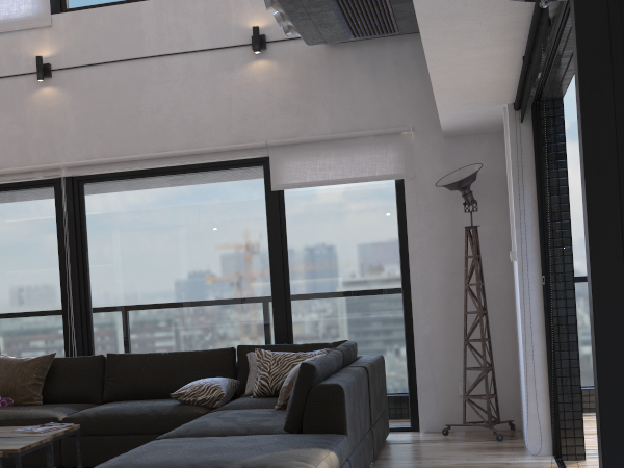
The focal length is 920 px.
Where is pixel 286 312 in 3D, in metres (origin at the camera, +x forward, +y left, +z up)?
(6.76, 0.19, -0.58)

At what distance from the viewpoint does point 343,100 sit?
670 centimetres

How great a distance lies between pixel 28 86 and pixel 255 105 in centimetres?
183

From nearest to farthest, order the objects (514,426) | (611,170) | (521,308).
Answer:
1. (611,170)
2. (521,308)
3. (514,426)

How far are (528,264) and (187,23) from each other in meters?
3.16

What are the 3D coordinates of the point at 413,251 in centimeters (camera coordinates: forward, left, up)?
(656, -71, -12)

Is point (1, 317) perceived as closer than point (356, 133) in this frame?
No

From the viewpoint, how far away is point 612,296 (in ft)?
9.45

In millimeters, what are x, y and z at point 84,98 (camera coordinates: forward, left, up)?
(7055, 1740, 1037)

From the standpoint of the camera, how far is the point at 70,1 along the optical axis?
23.6ft

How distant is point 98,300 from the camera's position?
7.04m

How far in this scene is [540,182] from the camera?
17.9ft

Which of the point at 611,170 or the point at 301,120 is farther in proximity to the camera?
the point at 301,120

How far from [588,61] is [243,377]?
12.5 ft

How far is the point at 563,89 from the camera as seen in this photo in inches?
206

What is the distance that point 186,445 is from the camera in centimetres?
403

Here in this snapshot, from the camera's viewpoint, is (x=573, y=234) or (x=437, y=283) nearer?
(x=437, y=283)

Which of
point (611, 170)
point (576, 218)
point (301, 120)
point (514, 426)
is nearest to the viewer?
point (611, 170)

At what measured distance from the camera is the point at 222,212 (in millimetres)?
6903

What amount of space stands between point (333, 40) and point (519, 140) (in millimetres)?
1228

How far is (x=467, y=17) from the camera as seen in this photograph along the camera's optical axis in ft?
12.1

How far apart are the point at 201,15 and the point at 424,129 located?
1868 millimetres

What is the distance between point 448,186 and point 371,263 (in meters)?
0.87
